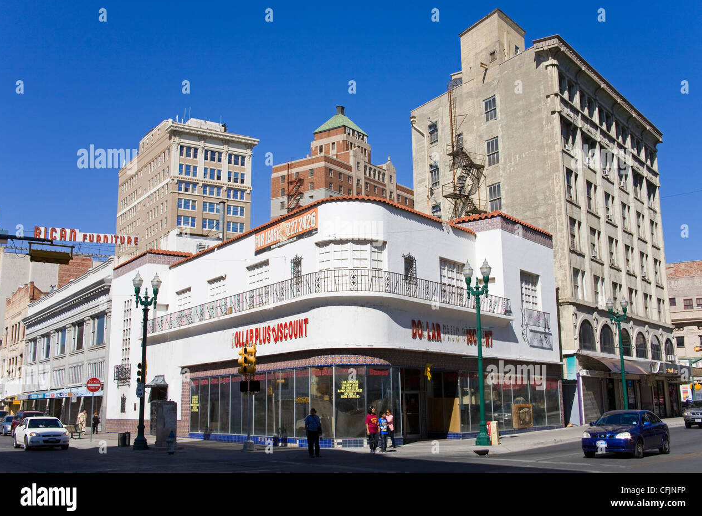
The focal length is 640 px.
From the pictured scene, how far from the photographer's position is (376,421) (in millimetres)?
22268

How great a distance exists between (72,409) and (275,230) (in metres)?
30.5

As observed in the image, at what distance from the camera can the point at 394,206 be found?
27.2m

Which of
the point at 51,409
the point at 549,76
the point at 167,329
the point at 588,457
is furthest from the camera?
the point at 51,409

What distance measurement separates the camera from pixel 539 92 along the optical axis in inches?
1723

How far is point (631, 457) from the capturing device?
18.2 metres

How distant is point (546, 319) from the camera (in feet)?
113

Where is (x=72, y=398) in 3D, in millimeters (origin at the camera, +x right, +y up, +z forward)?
(-20784, -10478, 47448)

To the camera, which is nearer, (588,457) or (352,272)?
(588,457)

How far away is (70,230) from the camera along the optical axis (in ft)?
248

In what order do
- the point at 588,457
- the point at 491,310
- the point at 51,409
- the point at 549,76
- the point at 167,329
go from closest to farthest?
the point at 588,457, the point at 491,310, the point at 167,329, the point at 549,76, the point at 51,409

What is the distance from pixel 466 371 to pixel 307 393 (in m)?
7.89

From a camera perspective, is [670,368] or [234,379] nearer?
[234,379]

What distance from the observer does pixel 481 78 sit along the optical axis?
161ft

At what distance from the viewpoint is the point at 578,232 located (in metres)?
43.2

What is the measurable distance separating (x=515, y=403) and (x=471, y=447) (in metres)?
8.88

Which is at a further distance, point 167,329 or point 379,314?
point 167,329

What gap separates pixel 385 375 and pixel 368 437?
3.30 metres

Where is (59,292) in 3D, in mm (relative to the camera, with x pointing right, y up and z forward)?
(-25418, -3024, 55487)

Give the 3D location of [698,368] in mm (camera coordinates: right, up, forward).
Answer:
(36974, -11749, 67397)

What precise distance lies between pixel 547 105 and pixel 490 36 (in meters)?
10.8

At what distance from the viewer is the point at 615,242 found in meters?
48.1

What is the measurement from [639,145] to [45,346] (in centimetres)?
5612
